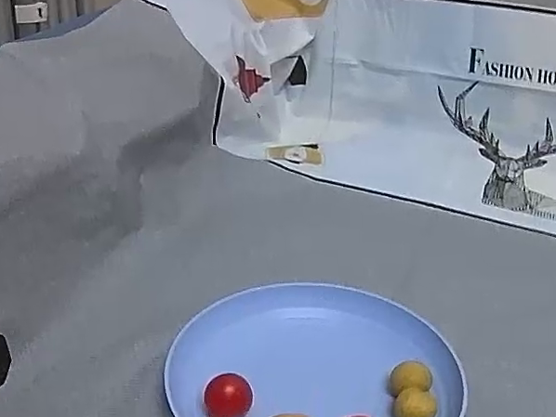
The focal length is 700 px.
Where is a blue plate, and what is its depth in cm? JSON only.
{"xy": [318, 351], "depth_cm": 48.6}
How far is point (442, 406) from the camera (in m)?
0.436
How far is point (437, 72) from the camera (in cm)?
75.7
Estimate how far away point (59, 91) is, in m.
0.519
